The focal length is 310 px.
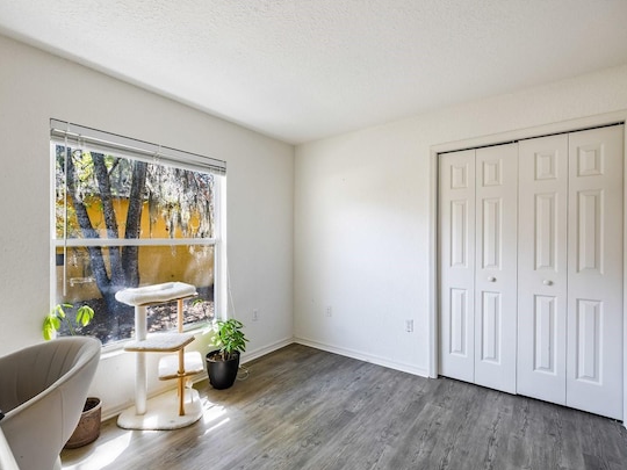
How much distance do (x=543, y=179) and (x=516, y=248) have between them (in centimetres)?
58

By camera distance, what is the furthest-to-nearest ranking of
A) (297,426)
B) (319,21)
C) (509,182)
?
(509,182) → (297,426) → (319,21)

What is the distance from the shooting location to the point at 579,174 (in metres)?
2.34

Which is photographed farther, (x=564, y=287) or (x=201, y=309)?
(x=201, y=309)

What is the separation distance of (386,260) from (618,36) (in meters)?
2.24

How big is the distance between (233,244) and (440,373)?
236 centimetres

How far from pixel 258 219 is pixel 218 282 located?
0.81m

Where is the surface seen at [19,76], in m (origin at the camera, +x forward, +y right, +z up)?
(1.91, -1.79, 0.96)

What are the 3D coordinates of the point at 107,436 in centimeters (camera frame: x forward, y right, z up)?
(202, -135, -132)

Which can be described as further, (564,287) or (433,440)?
(564,287)

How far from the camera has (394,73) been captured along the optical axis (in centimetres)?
227

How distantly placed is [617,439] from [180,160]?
3.76 metres

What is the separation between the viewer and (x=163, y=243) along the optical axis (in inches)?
106

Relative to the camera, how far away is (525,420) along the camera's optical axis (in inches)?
88.1

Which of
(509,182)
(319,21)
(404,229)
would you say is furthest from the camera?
(404,229)

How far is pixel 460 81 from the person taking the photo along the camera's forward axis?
94.3 inches

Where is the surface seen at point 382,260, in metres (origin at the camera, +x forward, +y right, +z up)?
(3.27, 0.71, -0.27)

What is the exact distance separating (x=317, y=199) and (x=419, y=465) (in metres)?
2.73

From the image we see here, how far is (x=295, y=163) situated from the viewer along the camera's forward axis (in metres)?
4.00

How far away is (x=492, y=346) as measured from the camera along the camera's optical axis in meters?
2.69

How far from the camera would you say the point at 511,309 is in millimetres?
2607

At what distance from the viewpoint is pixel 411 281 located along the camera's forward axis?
3.08m

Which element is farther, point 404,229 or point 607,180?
point 404,229
